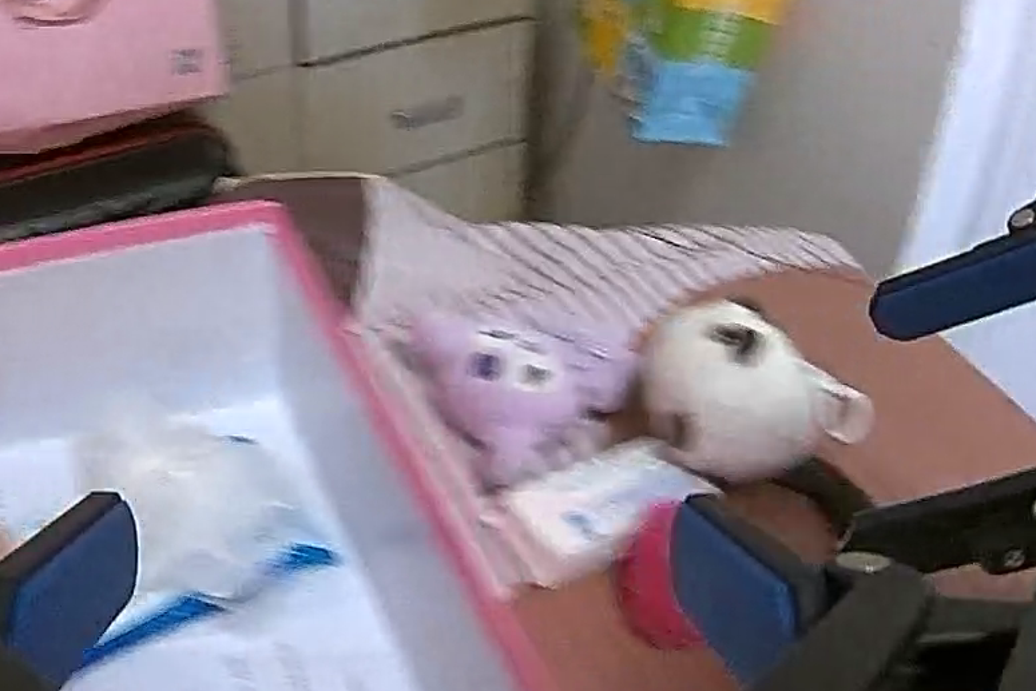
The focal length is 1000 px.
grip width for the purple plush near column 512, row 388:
84 millimeters
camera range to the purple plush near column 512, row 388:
433 millimeters
